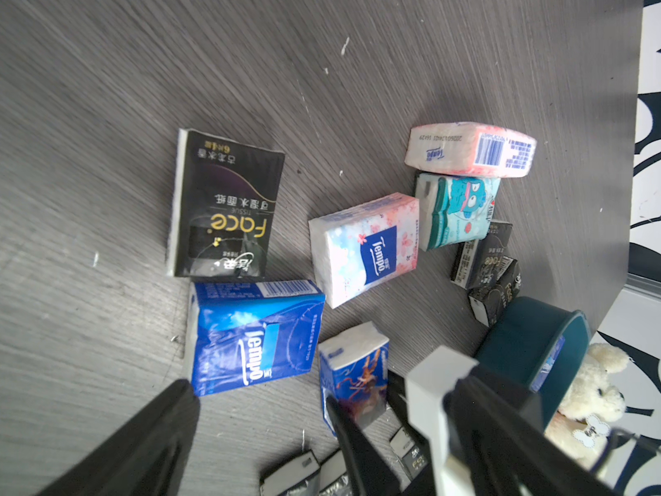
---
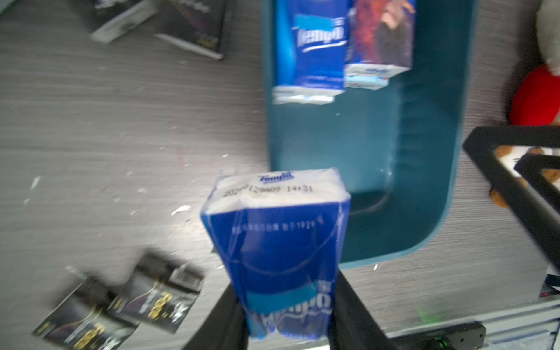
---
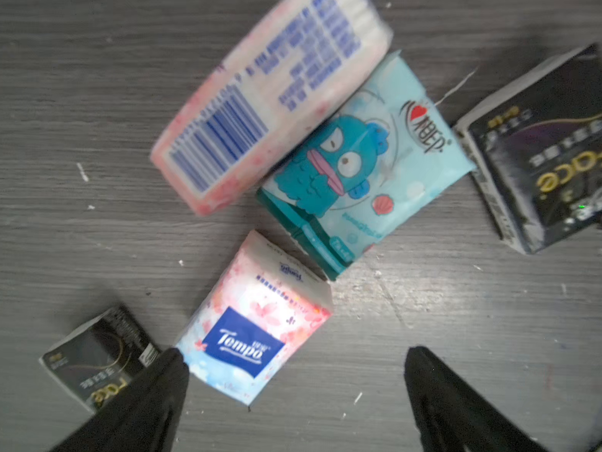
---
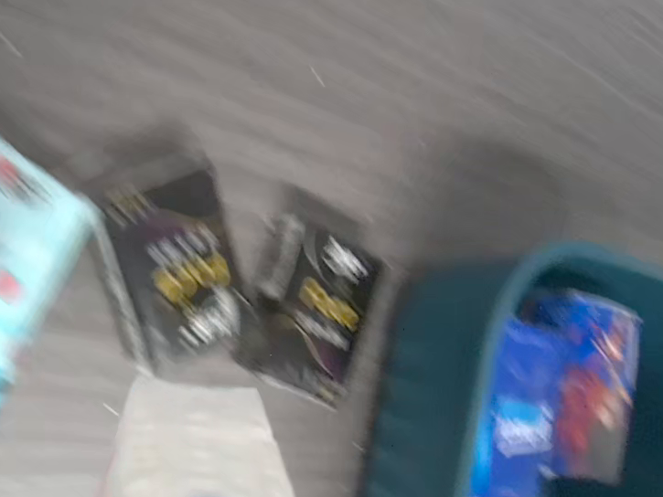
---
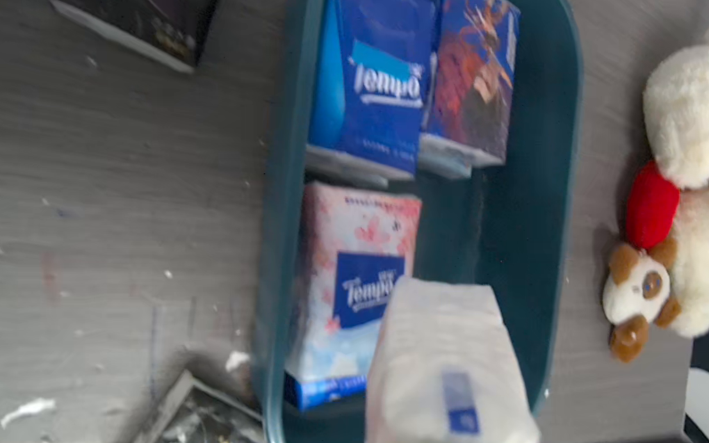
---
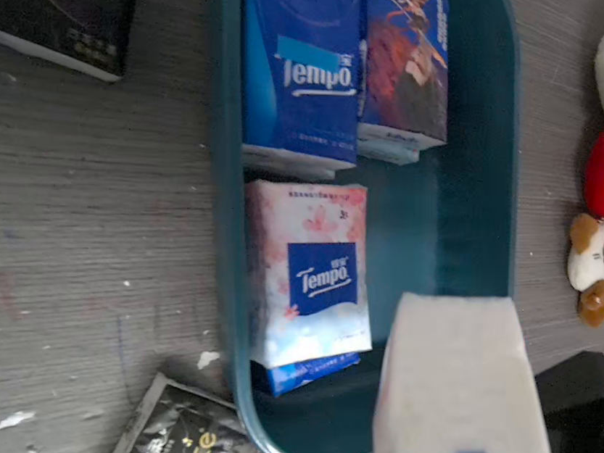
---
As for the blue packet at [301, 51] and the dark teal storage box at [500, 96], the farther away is the dark teal storage box.
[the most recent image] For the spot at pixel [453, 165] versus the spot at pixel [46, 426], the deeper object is the spot at pixel [453, 165].
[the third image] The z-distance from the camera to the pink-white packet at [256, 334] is 12 centimetres.
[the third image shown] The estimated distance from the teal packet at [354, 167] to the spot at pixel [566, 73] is 8 centimetres.
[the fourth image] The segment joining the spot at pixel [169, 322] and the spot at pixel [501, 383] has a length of 14 centimetres.
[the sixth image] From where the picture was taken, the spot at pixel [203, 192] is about 26 centimetres away.
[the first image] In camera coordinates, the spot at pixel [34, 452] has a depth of 13 centimetres.
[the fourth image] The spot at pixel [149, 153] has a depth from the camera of 23 centimetres.
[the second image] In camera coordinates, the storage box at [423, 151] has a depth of 18 centimetres.
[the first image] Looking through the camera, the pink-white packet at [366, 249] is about 17 centimetres away.
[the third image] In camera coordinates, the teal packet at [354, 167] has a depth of 10 centimetres.
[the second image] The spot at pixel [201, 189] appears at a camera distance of 19 centimetres.
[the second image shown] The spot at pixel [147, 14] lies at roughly 15 centimetres from the camera.
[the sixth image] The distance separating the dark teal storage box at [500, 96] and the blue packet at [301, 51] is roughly 13 centimetres.
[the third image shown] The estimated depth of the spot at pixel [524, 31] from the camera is 11 centimetres.
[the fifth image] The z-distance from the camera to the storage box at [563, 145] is 25 centimetres.
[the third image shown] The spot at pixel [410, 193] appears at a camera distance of 10 centimetres.
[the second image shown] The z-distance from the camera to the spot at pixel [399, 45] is 14 centimetres.
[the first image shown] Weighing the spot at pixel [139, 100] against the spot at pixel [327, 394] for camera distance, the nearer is the spot at pixel [139, 100].
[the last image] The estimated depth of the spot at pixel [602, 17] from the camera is 42 centimetres.
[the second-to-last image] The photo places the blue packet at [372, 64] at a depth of 19 centimetres.
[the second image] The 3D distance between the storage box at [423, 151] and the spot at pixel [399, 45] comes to 9 centimetres.
